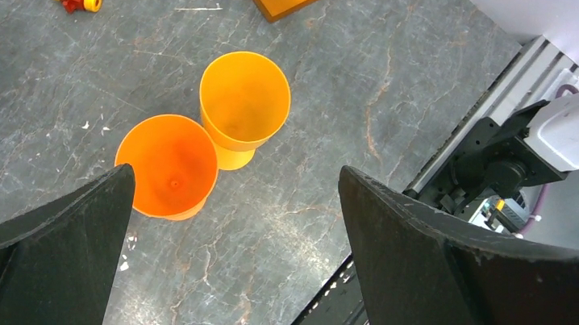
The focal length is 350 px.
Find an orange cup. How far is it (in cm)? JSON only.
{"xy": [167, 149], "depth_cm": 34.3}
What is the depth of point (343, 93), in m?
0.51
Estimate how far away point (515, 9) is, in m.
0.58
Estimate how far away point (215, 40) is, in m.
0.50
